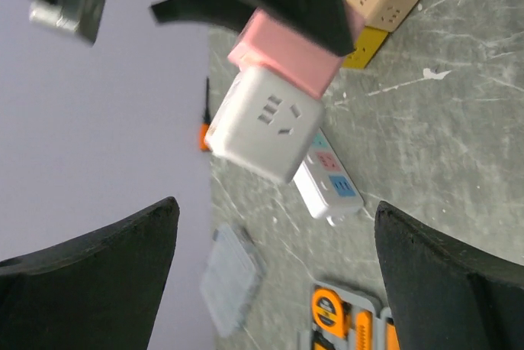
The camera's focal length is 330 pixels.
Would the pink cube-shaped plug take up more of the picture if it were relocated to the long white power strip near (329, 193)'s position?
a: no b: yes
a
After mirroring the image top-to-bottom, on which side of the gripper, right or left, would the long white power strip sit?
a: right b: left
a
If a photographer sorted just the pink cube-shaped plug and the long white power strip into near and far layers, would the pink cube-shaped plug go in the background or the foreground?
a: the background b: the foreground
b
